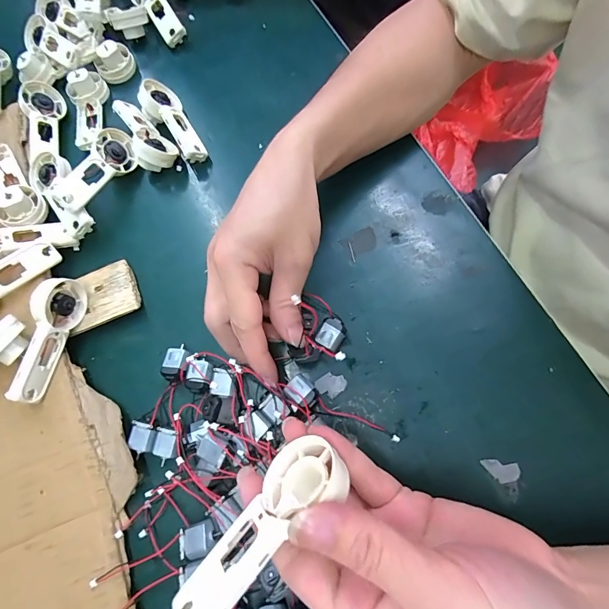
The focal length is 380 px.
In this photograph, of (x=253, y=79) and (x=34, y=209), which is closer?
(x=34, y=209)

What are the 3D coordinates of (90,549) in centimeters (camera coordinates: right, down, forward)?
(-14.4, 16.5, 24.7)

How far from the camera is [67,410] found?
0.889 ft

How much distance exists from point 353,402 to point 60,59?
44.5 cm

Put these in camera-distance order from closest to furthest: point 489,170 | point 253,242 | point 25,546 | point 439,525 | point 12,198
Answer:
point 439,525, point 253,242, point 25,546, point 12,198, point 489,170

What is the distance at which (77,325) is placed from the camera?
0.295 meters

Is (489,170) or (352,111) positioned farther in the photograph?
(489,170)

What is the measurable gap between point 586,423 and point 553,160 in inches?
8.34

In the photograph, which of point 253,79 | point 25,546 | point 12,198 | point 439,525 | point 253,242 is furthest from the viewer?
point 253,79

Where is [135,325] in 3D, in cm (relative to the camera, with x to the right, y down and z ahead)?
(-14.1, 1.7, 30.6)

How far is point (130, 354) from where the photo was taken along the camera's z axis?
0.301 m

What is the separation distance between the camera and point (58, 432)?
0.875 ft

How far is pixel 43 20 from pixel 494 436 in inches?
22.69

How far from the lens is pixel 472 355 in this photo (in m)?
0.285

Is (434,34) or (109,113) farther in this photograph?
(109,113)

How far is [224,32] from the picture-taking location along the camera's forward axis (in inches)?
15.67

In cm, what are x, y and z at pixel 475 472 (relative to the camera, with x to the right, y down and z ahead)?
(11.2, 11.1, 25.8)

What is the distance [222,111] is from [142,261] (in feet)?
0.573

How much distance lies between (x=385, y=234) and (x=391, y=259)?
0.073ft

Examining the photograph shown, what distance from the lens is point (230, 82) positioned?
384 mm

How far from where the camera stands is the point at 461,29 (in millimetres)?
301

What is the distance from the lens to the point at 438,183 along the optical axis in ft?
1.081
